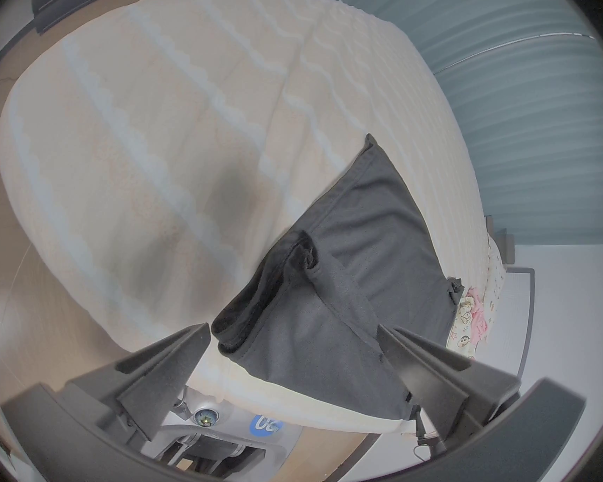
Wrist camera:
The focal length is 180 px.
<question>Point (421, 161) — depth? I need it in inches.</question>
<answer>12.5</answer>
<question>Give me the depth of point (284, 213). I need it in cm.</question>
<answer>15.2</answer>
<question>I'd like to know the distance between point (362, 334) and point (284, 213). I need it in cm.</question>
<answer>16.4</answer>
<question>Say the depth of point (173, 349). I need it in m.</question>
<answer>0.054</answer>
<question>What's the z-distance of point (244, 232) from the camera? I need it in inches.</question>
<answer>5.2</answer>
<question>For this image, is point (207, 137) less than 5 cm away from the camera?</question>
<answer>no</answer>
